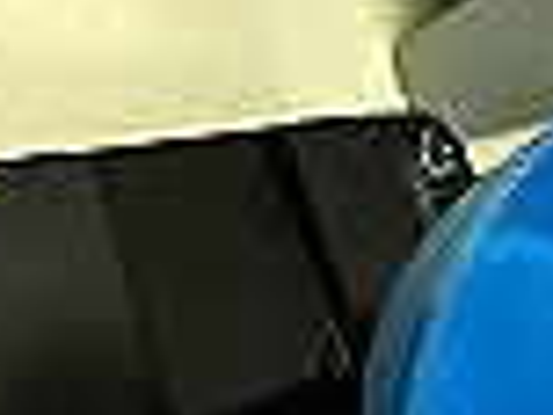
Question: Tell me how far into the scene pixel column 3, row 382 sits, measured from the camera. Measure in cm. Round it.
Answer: 44 centimetres

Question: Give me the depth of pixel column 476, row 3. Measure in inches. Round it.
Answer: 37 inches

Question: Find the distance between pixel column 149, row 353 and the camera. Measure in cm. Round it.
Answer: 48 centimetres

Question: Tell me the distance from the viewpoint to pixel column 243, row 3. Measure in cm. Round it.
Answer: 94 centimetres

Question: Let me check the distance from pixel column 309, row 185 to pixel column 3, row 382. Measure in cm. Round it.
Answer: 31 centimetres

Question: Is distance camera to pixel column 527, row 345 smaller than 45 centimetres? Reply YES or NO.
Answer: YES

